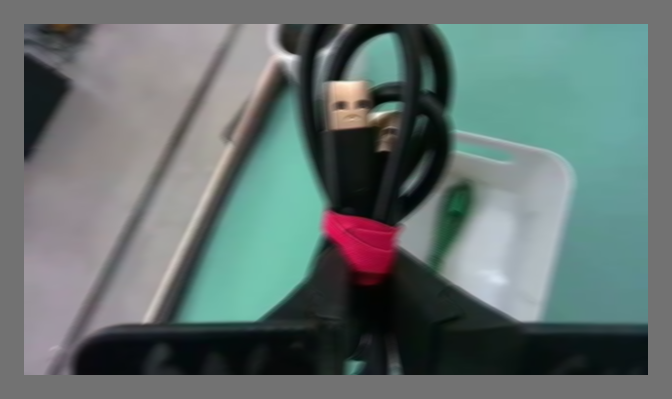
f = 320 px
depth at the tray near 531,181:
0.3 metres
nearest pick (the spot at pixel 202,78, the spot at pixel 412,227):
the spot at pixel 412,227
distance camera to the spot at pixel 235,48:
1.8 metres
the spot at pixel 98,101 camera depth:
2.0 metres
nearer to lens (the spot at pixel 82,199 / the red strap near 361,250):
the red strap near 361,250
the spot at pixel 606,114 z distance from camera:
0.3 metres
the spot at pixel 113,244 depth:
1.7 metres
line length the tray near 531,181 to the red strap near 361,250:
0.3 metres
